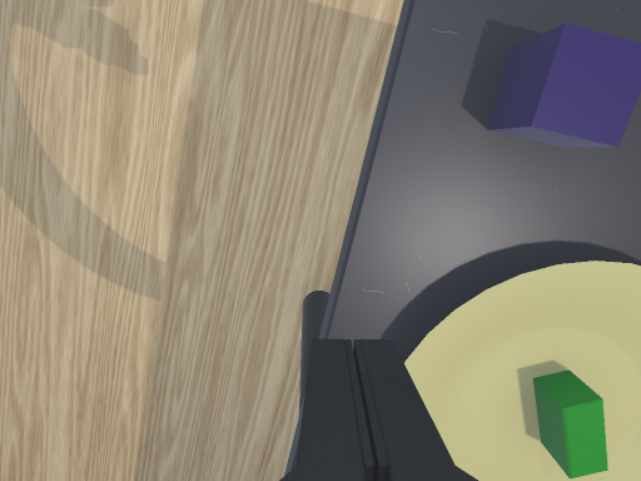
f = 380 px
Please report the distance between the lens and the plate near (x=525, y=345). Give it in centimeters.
25.9
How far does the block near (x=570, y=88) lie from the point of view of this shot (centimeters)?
18.0
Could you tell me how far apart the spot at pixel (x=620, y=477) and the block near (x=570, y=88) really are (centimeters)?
29.0
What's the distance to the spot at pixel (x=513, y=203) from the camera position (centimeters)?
24.0
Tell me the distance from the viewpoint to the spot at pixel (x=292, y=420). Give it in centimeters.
112.0
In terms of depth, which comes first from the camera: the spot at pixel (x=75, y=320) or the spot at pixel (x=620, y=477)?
spot at pixel (x=620, y=477)
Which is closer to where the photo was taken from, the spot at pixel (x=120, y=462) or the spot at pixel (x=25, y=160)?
spot at pixel (x=25, y=160)
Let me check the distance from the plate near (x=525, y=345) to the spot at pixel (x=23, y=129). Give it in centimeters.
110.8
